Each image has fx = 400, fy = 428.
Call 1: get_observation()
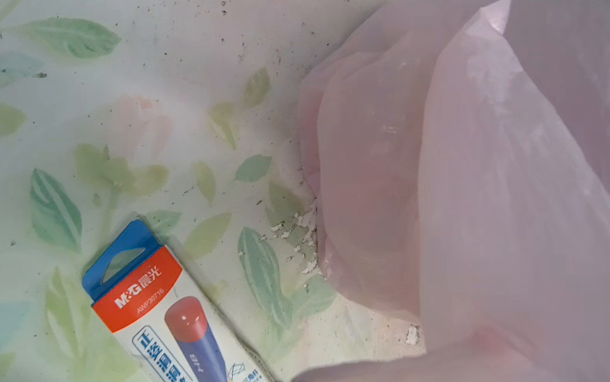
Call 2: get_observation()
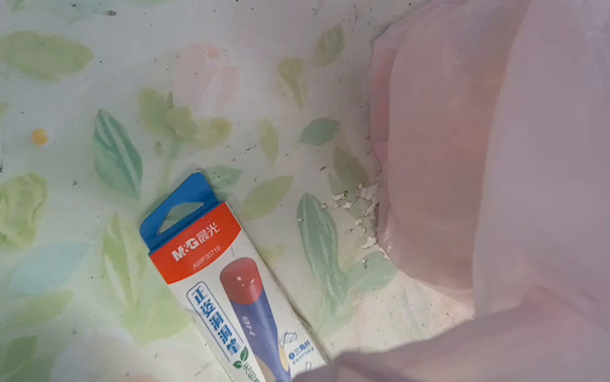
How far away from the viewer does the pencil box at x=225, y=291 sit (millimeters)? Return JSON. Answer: {"estimate_mm": 216}
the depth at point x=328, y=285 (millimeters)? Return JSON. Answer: {"estimate_mm": 246}
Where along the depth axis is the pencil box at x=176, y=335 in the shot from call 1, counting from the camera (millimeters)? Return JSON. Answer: {"estimate_mm": 225}
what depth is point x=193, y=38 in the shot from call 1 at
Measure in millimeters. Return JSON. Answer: {"estimate_mm": 268}
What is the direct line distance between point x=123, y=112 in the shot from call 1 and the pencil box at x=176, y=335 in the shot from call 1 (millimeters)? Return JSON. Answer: {"estimate_mm": 132}
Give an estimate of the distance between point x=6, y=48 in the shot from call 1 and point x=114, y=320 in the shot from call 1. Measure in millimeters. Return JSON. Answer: {"estimate_mm": 168}
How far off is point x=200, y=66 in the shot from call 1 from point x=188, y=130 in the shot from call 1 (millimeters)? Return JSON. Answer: {"estimate_mm": 44}
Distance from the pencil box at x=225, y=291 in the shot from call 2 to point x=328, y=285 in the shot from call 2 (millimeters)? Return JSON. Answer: {"estimate_mm": 65}
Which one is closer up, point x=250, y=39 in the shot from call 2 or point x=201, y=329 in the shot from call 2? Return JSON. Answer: {"estimate": "point x=201, y=329 in the shot from call 2"}
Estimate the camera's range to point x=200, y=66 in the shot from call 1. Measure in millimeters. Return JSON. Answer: {"estimate_mm": 267}
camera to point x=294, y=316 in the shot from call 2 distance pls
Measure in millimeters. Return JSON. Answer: {"estimate_mm": 224}
